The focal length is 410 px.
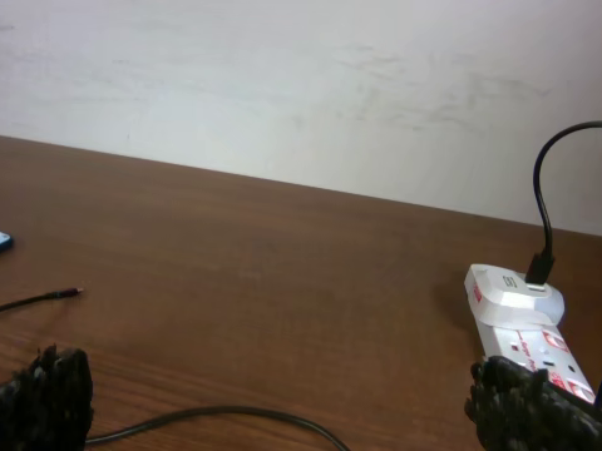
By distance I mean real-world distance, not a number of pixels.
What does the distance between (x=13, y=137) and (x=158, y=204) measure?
0.357 meters

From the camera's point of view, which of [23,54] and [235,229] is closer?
[235,229]

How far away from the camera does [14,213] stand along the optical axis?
46.4cm

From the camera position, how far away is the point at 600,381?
350 mm

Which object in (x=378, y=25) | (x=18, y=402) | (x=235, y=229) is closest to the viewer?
(x=18, y=402)

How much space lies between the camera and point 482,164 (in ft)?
1.948

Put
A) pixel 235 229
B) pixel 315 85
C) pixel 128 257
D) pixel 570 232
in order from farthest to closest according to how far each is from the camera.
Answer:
1. pixel 570 232
2. pixel 315 85
3. pixel 235 229
4. pixel 128 257

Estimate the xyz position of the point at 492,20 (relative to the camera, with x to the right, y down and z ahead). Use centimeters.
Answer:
(23.9, -25.7, 51.2)

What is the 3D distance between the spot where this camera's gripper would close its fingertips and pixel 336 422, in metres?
0.215

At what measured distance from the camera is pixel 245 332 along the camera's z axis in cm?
34.6

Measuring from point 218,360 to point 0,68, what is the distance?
2.031ft

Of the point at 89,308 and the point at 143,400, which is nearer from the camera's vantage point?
the point at 143,400

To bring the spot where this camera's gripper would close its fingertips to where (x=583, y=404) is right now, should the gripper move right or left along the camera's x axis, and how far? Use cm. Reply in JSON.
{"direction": "right", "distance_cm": 5.1}

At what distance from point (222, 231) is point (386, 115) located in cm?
28.5

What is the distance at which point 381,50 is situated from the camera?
0.544 meters

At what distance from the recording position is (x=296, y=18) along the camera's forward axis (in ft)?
1.766

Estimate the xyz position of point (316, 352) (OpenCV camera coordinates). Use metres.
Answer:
(0.013, 0.105, 0.337)

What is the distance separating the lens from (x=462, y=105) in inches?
22.11

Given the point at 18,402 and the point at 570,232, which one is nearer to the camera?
the point at 18,402

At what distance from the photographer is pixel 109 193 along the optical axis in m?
0.539

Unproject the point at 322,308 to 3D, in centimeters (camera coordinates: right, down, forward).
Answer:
(2.1, 7.9, 38.6)

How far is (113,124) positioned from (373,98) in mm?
406

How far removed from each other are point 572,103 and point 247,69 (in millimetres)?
440

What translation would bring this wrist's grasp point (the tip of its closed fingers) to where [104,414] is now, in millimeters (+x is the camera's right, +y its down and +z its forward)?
(-127, 90, 169)

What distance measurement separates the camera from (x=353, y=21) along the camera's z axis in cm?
53.3

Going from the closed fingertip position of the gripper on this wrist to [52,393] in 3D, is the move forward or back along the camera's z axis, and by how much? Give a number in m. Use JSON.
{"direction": "back", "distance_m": 0.017}

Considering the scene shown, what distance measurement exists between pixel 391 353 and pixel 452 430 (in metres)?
0.074
